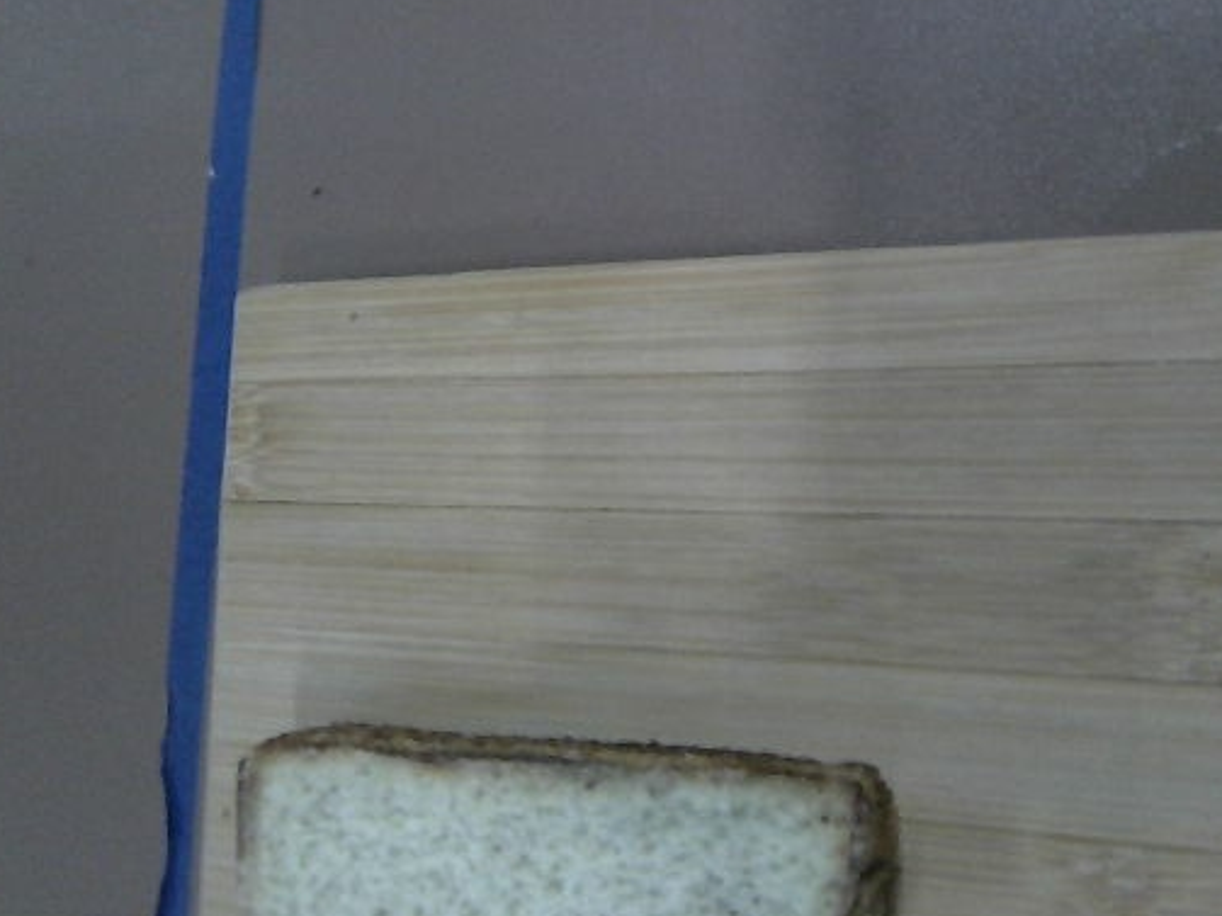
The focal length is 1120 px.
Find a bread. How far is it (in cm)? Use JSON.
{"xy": [431, 871], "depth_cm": 17.0}
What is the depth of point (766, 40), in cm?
20.8
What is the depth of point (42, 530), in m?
0.252
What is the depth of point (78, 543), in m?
0.249
